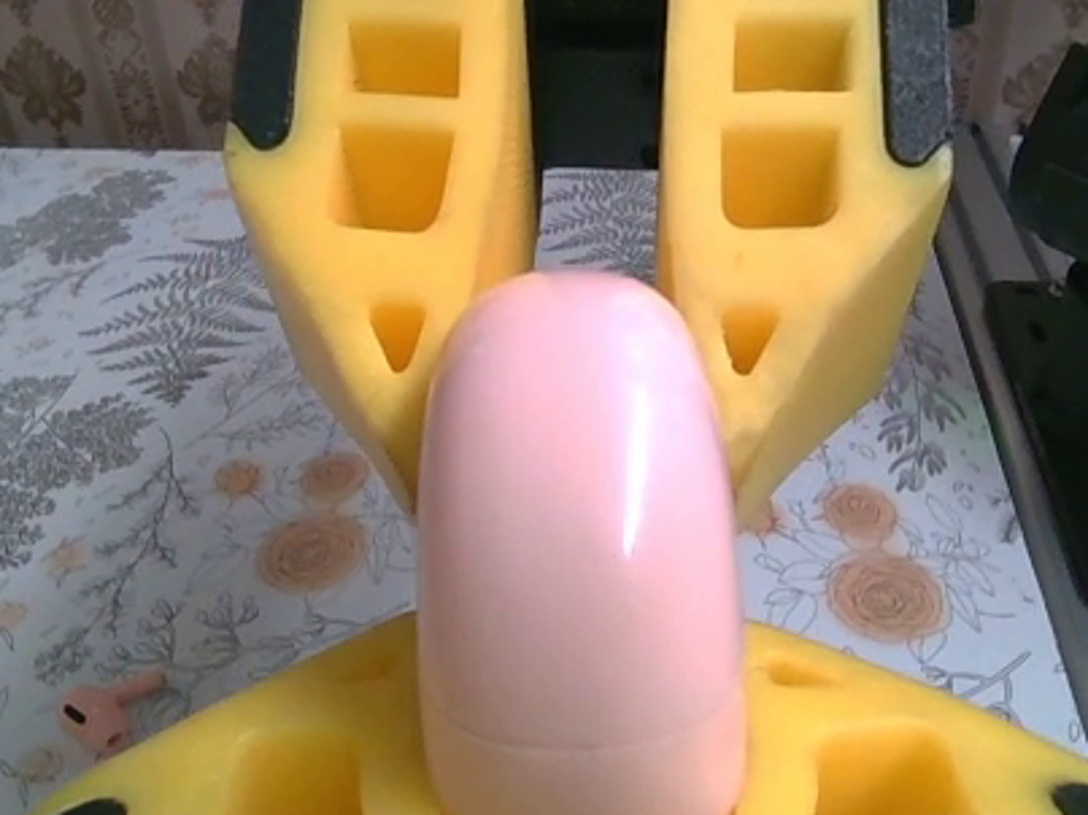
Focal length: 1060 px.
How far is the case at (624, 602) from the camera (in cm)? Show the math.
True size ≈ 1.9 cm
Edge pixels: (421, 606), (739, 600)
Size in pixels = √((739 − 421)² + (606 − 600)²) = 318 px
Depth = focal length × true size ÷ size in pixels = 1060 × 1.9 ÷ 318 = 6.3 cm
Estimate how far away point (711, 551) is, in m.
0.06
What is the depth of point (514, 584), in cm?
5.9
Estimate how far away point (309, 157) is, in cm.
9.5
